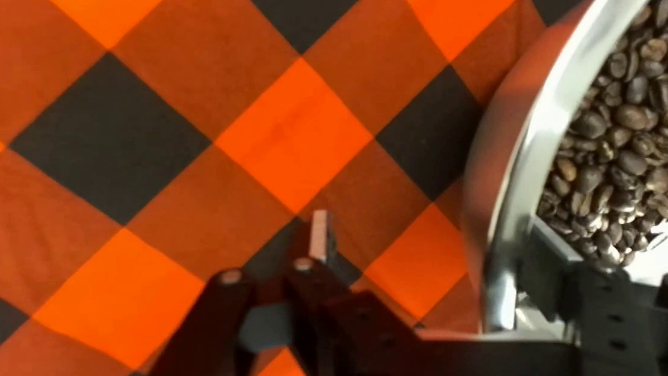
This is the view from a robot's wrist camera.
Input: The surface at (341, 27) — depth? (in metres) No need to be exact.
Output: approx. 0.15 metres
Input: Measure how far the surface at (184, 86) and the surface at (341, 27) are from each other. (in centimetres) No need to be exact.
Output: approx. 6 centimetres
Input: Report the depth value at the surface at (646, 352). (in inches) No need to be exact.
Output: approx. 3 inches
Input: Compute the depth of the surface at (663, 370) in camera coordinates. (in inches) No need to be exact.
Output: approx. 5 inches
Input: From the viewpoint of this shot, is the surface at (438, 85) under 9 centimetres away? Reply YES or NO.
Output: NO
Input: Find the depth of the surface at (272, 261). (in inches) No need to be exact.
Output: approx. 7 inches
